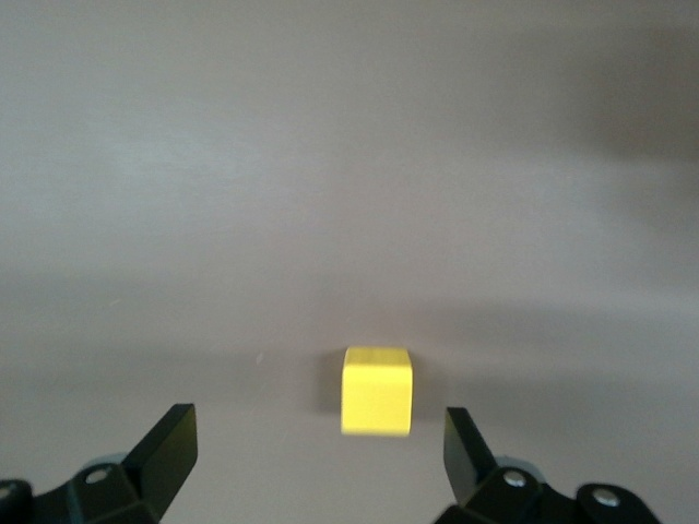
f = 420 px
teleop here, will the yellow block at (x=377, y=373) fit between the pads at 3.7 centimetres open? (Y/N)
N
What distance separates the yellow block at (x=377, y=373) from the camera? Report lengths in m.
Roughly 0.302 metres from the viewpoint.
